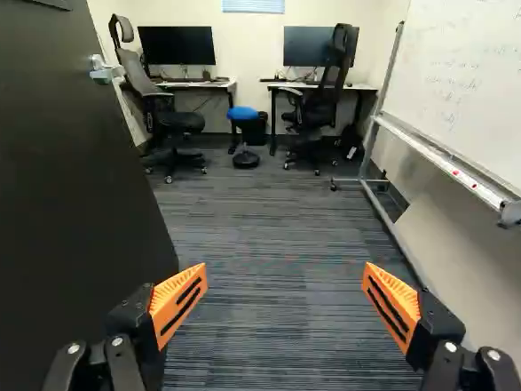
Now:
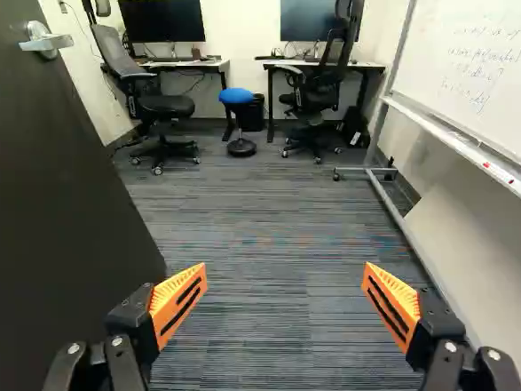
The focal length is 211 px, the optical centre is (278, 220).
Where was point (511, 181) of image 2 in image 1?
[474, 186]
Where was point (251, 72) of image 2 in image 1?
[256, 92]
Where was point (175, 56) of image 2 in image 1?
[187, 77]
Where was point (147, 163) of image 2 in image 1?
[159, 173]
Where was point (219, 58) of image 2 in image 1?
[227, 79]
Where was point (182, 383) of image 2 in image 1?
[193, 363]
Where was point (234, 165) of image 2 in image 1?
[239, 176]
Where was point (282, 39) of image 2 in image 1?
[285, 64]
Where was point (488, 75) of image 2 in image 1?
[457, 99]
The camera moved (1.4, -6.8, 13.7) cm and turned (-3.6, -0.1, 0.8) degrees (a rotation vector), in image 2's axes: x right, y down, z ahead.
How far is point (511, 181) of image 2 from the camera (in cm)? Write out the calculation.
Match in image 1: (474, 186)
Lens distortion: too large to triangulate
Estimated depth ≈ 64.1 cm
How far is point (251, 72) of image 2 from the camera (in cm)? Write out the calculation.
Match in image 1: (256, 92)
Lens distortion: small
Without the rotation = (256, 92) rotated by (3.6, 0.1, -0.8) degrees = (254, 73)
Disparity in x = 254 − 251 = 3 px, too small to triangulate
Estimated depth ≈ 261.2 cm
